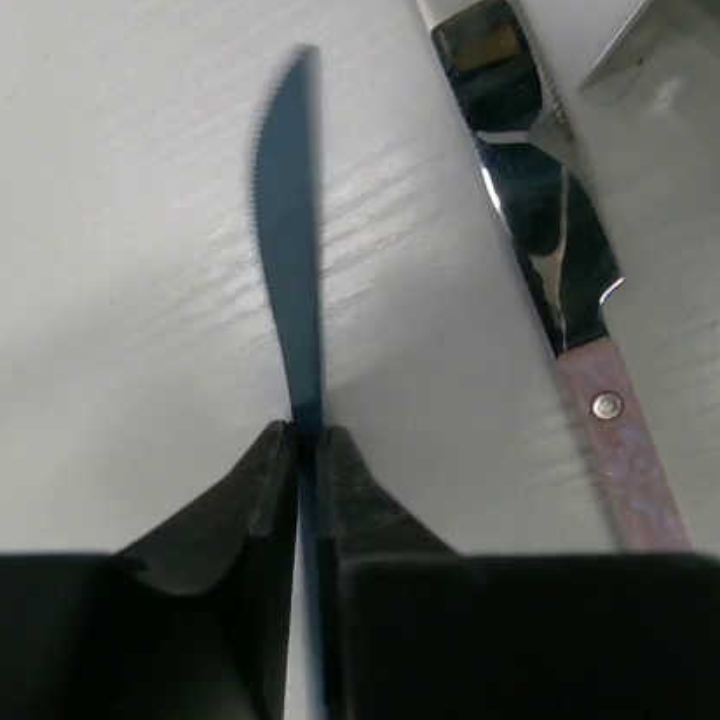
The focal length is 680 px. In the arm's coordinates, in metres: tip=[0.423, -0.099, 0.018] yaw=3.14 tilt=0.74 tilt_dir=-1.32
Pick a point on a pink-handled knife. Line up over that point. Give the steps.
Pink-handled knife: pixel (475, 16)
Where the gripper would land: (315, 426)
Gap right in the picture ≈ 0.034 m
Gap up in the picture ≈ 0.082 m
Picture right, in the arm's axes = (cos(yaw), sin(yaw)) = (cos(3.14), sin(3.14)) = (-1.000, 0.002)
Picture up, in the arm's axes = (-sin(yaw), cos(yaw)) = (-0.002, -1.000)
Move = gap right × picture right + gap up × picture up = 0.034 × (-1.000, 0.002) + 0.082 × (-0.002, -1.000) = (-0.034, -0.082) m
New position = tip + move = (0.423, -0.099) + (-0.034, -0.082) = (0.389, -0.181) m
Distance to move = √((-0.034)² + (-0.082)²) = 0.089 m
Lined up to begin with (within 0.02 m)? 0.089 ≥ 0.02, so no
